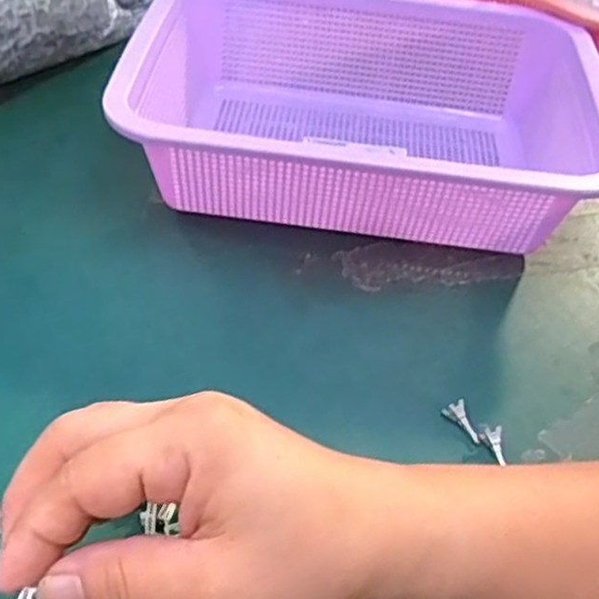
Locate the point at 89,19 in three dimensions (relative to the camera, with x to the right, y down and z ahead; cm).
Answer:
(-14.3, -19.1, 50.6)

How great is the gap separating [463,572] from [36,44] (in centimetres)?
41.3

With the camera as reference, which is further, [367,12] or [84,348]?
[367,12]

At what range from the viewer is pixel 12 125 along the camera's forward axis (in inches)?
18.44

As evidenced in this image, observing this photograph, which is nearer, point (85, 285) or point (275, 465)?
point (275, 465)

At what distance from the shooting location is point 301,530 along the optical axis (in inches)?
8.04

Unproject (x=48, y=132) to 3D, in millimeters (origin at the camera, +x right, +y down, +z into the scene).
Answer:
(-158, -105, 466)

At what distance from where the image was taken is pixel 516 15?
46.6 cm

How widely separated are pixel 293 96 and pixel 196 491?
368 millimetres

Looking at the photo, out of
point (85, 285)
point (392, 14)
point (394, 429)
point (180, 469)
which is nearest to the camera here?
point (180, 469)

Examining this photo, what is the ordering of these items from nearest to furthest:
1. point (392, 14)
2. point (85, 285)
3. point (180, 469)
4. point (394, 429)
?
point (180, 469), point (394, 429), point (85, 285), point (392, 14)

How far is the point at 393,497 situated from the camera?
22.0 cm

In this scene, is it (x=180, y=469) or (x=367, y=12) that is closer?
(x=180, y=469)

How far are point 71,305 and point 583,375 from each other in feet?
0.830

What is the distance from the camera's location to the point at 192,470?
0.204 meters

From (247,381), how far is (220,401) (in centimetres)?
13.1

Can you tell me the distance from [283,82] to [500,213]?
20.2cm

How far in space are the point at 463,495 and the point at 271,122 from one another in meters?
0.326

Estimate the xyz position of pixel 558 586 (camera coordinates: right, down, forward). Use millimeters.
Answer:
(77, 85, 223)

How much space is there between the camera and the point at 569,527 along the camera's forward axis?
228mm

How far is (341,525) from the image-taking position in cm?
20.9

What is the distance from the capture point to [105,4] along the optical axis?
526 millimetres

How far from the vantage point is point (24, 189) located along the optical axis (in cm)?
43.2
